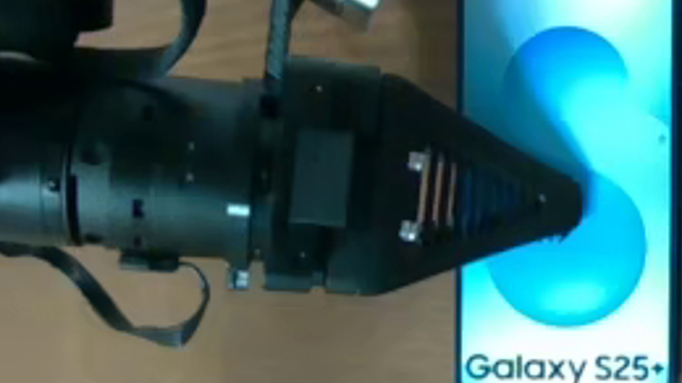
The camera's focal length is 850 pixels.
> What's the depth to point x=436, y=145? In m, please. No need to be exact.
roughly 0.25 m
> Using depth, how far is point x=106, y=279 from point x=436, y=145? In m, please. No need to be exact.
roughly 0.41 m
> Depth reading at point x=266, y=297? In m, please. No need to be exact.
roughly 0.47 m
